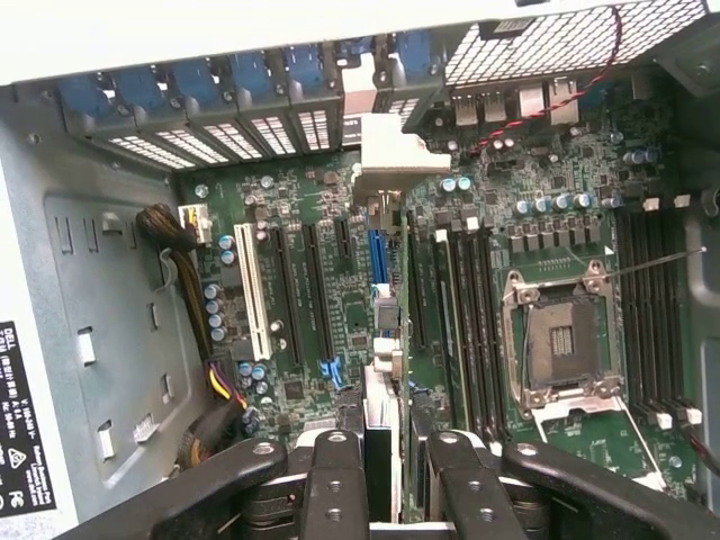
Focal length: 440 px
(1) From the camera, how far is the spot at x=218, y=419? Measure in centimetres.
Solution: 23.0 centimetres.
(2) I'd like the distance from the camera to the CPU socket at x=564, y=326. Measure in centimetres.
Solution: Somewhere near 29.5 centimetres.
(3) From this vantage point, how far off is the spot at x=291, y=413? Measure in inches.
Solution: The spot at x=291, y=413 sits about 11.6 inches away.
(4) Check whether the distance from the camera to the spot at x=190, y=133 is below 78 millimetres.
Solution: No.
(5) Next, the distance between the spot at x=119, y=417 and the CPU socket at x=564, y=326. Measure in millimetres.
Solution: It comes to 264 millimetres.
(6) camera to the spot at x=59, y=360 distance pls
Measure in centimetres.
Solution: Looks like 15.1 centimetres.
